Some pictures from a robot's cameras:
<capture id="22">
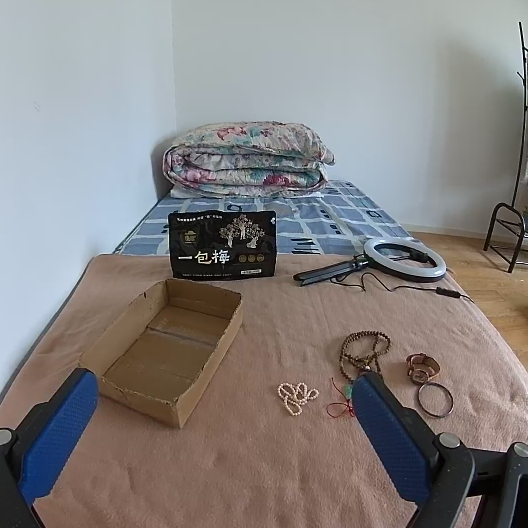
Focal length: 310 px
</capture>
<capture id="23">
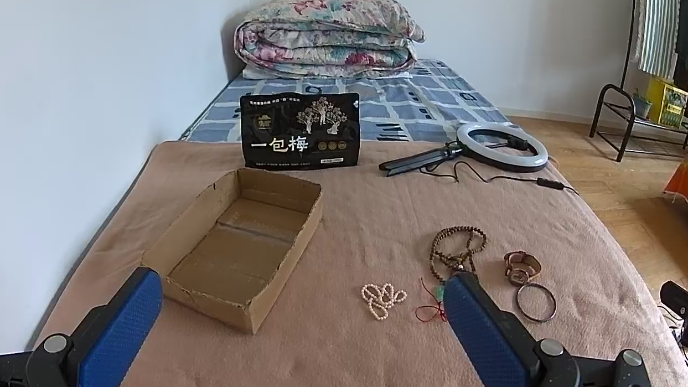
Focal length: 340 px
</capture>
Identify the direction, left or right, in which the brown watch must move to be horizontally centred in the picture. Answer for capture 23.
left

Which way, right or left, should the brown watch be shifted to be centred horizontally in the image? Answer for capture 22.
left

